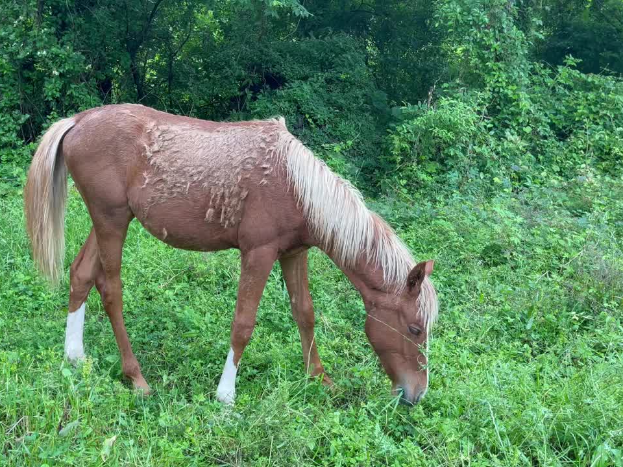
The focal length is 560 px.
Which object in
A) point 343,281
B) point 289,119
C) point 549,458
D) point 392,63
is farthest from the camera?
point 392,63

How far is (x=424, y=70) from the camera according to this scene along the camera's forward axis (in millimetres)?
9314

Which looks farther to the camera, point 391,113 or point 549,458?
point 391,113

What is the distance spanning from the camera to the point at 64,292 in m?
4.42

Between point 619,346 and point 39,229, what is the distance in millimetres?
3983

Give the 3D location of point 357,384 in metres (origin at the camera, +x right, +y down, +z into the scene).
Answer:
(0.28, 0.94, 3.48)

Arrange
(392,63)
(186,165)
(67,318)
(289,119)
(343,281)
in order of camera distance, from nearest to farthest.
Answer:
(186,165) → (67,318) → (343,281) → (289,119) → (392,63)

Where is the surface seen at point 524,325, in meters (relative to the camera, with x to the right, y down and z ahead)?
(1.55, 0.67, 4.14)

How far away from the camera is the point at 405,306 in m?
3.24

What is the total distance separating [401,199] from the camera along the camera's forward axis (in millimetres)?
6833

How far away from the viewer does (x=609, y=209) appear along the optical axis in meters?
6.01

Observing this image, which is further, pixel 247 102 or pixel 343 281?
pixel 247 102

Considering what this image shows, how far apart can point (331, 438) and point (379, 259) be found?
103 centimetres

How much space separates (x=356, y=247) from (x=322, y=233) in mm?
217

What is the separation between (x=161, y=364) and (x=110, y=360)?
327 millimetres

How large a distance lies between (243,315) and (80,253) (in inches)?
52.4

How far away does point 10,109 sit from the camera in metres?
7.33

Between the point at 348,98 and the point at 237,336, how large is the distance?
18.8 ft

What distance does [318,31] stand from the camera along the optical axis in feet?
30.2

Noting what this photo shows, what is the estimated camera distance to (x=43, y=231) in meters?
3.64

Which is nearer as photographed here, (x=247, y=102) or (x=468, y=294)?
(x=468, y=294)

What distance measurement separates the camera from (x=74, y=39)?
7299mm

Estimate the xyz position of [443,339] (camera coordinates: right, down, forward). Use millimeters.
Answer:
(901, 726, 3866)
